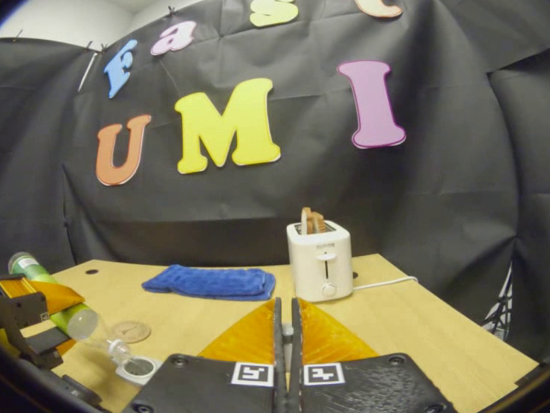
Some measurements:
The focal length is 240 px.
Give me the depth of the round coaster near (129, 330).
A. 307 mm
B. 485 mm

A. 307 mm

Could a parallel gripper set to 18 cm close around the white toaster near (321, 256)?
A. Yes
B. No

A. Yes

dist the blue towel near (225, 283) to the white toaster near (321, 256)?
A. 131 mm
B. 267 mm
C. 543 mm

B. 267 mm

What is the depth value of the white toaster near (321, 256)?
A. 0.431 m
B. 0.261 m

A. 0.431 m

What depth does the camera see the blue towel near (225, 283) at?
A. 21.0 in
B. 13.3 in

A. 21.0 in

